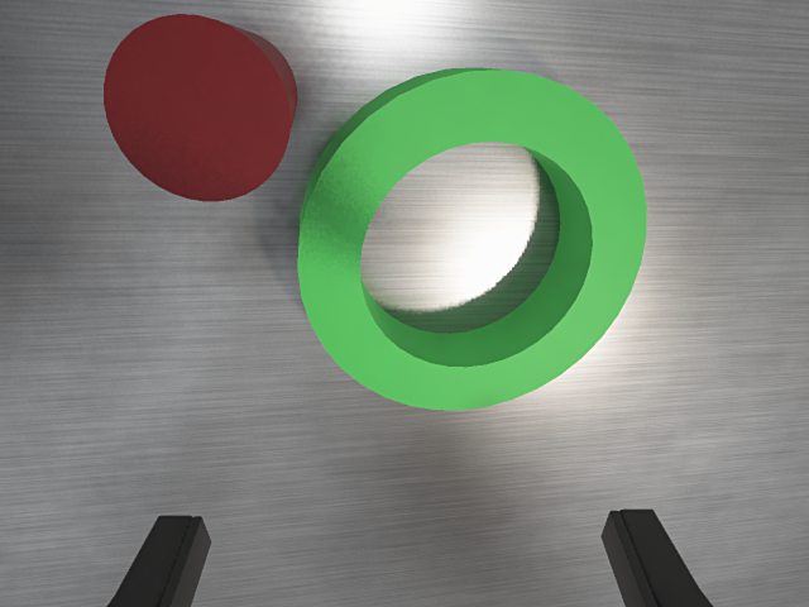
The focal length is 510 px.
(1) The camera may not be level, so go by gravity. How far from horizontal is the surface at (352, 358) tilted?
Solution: About 0°
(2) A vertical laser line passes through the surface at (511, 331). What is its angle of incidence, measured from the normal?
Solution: About 90°
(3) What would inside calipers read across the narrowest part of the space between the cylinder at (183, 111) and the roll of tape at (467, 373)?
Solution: About 1.3 centimetres
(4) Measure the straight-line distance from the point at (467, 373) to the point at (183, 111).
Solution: About 12.2 centimetres
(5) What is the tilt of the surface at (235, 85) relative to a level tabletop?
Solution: About 0°
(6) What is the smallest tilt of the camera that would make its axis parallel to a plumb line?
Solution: About 28°
